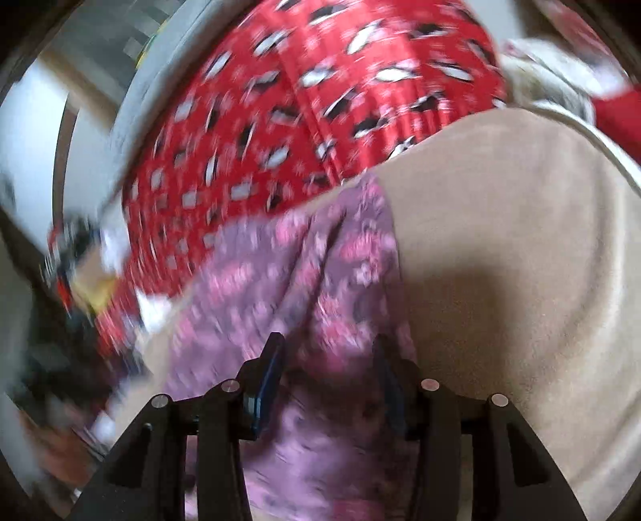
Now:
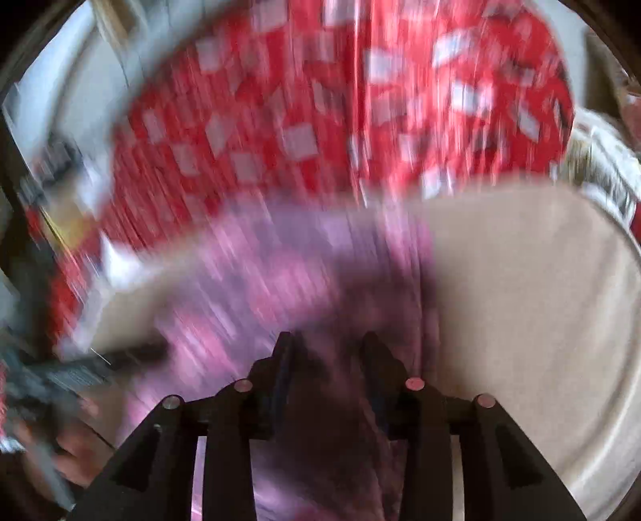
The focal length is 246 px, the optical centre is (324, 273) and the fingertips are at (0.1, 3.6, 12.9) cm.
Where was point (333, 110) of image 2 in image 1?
[287, 118]
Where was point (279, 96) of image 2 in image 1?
[242, 121]
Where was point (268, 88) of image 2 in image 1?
[231, 118]
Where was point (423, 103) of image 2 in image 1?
[355, 84]
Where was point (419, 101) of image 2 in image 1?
[351, 85]
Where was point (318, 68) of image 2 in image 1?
[263, 88]
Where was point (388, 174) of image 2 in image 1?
[350, 154]
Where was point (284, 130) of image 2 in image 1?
[255, 147]
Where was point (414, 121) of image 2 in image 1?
[354, 102]
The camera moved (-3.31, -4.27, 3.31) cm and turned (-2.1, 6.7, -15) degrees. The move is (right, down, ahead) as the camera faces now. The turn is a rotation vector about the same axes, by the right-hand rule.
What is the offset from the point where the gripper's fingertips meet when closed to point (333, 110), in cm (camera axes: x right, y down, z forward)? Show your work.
In image 1: (287, 118)
Lens distortion: significant, but it mostly cancels in the depth
Without the rotation = (287, 118) rotated by (2.1, -6.7, 15) degrees = (301, 94)
Disparity in x = 301 - 333 = -32 px
Pixels from centre = 301 - 324 = -23 px
Depth = (focal length * move right - pixels from centre * move ahead) / disparity = (246 * (-3.31) - (-23) * 3.31) / (-32) = (-814.26 - (-76.13)) / (-32) = -738.13 / (-32) = 23.1 cm
Right of the camera: about 1.0 cm
Down from the camera: about -18.2 cm
Offset = (right, down, depth) - fingertips = (1.0, -18.2, 23.1) - (0.1, 3.6, 12.9) = (0.9, -21.8, 10.2) cm
If I closed now, would that point be between the fingertips? no
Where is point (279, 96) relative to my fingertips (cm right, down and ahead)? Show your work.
In image 1: (242, 121)
Lens distortion: significant, but it mostly cancels in the depth
Without the rotation = (242, 121) rotated by (2.1, -6.7, 15) degrees = (253, 81)
Disparity in x = 253 - 279 = -26 px
Pixels from centre = 253 - 324 = -71 px
Depth = (focal length * move right - pixels from centre * move ahead) / disparity = (246 * (-3.31) - (-71) * 3.31) / (-26) = (-814.26 - (-235.01)) / (-26) = -579.25 / (-26) = 22.3 cm
Right of the camera: about -5.1 cm
Down from the camera: about -20.1 cm
Offset = (right, down, depth) - fingertips = (-5.1, -20.1, 22.3) - (0.1, 3.6, 12.9) = (-5.2, -23.7, 9.4) cm
If I closed now, would that point be between the fingertips? no
